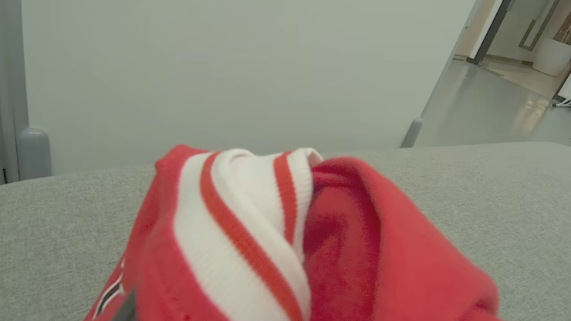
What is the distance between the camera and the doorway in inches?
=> 145.8 inches
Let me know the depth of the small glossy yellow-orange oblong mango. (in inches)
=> no small glossy yellow-orange oblong mango in this image
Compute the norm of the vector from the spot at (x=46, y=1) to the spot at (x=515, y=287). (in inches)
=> 23.2 inches
